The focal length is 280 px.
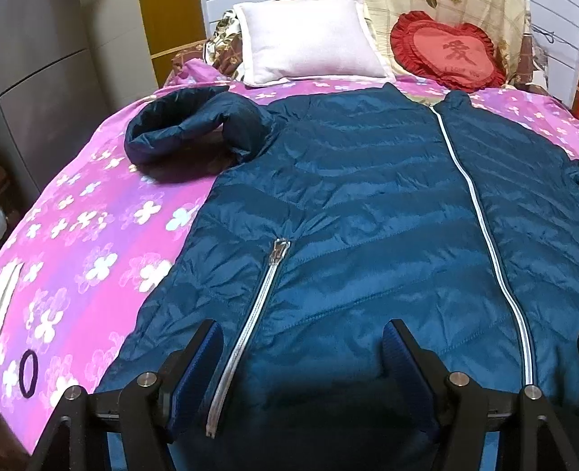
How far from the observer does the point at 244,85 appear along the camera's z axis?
679 mm

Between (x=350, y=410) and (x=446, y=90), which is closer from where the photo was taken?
(x=350, y=410)

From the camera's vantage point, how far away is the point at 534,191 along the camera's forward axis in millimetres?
235

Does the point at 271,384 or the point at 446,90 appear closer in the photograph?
the point at 271,384

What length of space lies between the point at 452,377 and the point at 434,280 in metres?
0.107

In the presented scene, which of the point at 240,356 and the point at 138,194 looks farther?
the point at 138,194

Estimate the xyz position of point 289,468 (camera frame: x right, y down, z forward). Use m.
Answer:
(-0.002, 0.110, 0.097)

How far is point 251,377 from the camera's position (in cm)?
13.6

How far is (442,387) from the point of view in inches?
2.52

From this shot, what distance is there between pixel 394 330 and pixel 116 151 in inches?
22.90

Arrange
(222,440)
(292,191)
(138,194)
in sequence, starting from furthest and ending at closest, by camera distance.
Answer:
(138,194) > (292,191) > (222,440)

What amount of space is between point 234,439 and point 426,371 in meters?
0.102

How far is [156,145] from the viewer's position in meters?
0.275

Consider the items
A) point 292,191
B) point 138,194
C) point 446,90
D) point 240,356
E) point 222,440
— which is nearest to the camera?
point 222,440

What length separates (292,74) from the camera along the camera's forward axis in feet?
2.111

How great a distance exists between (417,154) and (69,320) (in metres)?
0.427

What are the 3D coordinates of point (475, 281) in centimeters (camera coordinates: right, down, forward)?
(12.7, 3.0, 15.8)

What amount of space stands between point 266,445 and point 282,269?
119 mm

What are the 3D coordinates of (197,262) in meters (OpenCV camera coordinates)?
(-0.073, 0.021, 0.211)

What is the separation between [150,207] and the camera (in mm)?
309

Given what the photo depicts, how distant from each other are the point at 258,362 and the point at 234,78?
88.3 cm

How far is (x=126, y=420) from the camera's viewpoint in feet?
0.168

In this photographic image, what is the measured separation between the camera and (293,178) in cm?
27.1
